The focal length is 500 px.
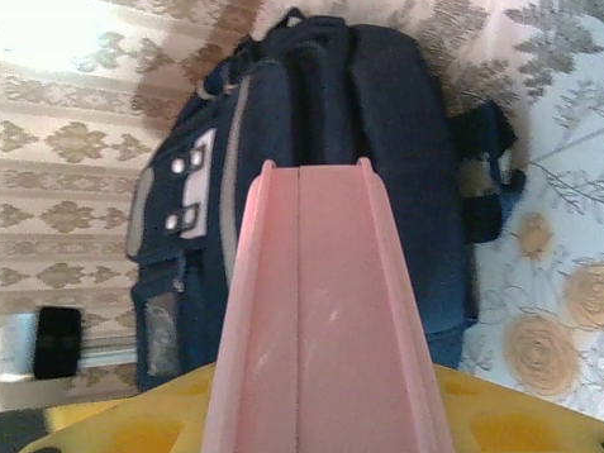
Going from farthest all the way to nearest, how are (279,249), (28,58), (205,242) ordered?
(28,58) → (205,242) → (279,249)

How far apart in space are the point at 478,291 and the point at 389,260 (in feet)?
0.654

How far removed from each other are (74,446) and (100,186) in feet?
2.272

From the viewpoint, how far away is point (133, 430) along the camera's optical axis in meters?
0.069

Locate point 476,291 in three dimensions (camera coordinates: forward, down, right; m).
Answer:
(0.263, 0.035, 0.094)

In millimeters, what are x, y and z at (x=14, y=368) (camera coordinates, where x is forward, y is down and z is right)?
(288, 80, -162)

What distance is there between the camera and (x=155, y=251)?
1.681 feet

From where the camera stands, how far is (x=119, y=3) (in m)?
0.518

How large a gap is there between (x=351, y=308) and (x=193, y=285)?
38.1 cm

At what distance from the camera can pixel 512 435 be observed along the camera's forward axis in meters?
0.066

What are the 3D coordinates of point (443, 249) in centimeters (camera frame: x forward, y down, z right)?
(22.3, 1.1, 6.4)

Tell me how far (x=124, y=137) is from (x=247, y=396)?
2.112 feet

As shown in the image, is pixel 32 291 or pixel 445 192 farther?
pixel 32 291

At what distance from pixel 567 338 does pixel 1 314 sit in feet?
2.931

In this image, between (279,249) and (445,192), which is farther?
(445,192)

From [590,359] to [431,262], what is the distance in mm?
78

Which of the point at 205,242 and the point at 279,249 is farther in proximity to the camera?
the point at 205,242

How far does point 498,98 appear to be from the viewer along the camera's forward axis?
251mm

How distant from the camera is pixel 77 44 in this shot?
0.541 metres

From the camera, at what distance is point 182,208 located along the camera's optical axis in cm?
49.1

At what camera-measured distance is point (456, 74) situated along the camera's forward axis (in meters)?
0.277

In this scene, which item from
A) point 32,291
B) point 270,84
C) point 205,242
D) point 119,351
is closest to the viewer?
point 270,84

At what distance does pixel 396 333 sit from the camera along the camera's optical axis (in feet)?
0.235
